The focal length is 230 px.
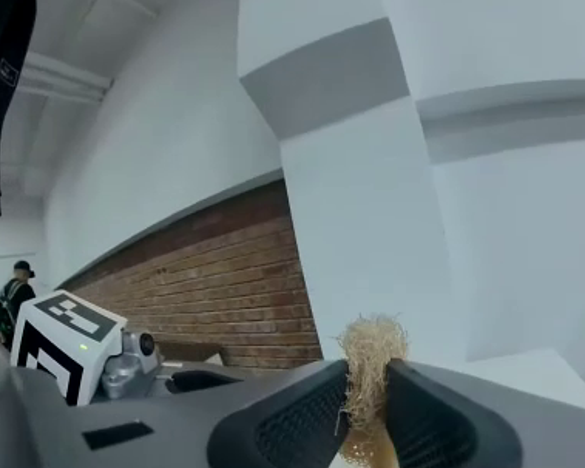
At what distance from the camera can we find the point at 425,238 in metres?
0.48

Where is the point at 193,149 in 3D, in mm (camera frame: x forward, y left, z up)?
(977, 421, 345)

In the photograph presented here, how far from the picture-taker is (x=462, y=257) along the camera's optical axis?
56.6cm

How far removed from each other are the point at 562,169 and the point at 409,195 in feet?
1.74

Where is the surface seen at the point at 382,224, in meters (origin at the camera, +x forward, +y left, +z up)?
(0.537, -0.214, 0.024)

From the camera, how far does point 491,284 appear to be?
51.7cm

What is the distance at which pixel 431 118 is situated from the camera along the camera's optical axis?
0.58 m

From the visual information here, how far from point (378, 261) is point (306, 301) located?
1.403 feet

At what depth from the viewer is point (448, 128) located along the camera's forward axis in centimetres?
57.0

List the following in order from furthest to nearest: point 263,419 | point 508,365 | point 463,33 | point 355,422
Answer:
point 463,33 > point 508,365 > point 355,422 > point 263,419

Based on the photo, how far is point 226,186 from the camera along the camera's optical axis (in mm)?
881

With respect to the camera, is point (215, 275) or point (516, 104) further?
point (215, 275)

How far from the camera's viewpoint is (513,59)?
0.35m

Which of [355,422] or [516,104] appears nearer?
[355,422]

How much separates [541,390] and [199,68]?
1.57 metres

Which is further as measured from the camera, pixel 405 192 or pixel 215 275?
pixel 215 275

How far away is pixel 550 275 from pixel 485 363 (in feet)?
1.21

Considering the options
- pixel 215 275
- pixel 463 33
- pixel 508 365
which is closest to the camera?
pixel 508 365

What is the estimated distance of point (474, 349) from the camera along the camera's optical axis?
544 mm

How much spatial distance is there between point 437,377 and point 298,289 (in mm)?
851

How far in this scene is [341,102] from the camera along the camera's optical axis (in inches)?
21.71

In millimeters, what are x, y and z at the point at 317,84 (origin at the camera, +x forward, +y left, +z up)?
(537, -42, 373)

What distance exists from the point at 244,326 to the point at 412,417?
109.6 cm
